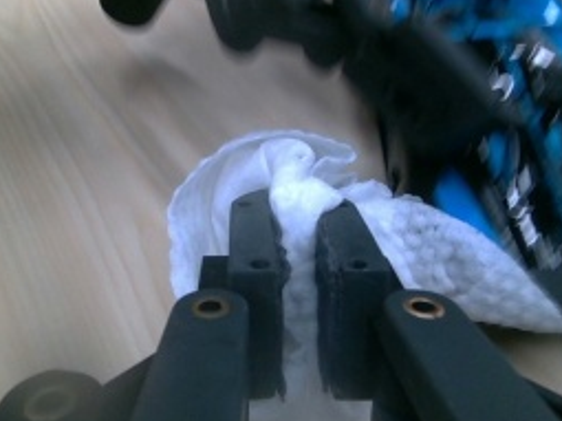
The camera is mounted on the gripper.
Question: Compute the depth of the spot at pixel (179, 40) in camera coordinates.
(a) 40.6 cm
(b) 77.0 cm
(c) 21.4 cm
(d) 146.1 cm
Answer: (c) 21.4 cm

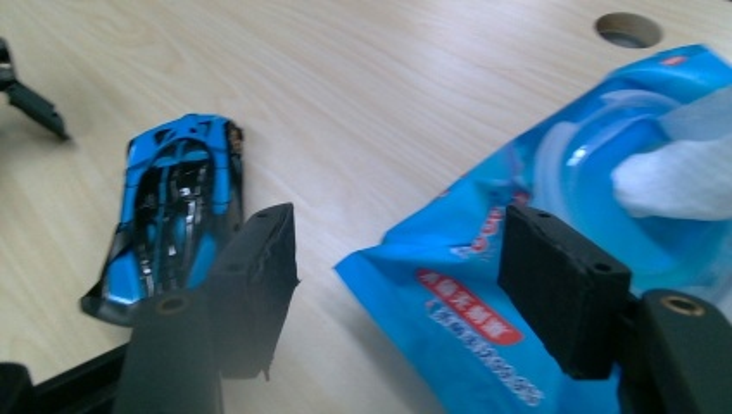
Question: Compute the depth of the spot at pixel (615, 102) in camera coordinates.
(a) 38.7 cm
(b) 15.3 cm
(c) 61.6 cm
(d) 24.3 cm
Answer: (b) 15.3 cm

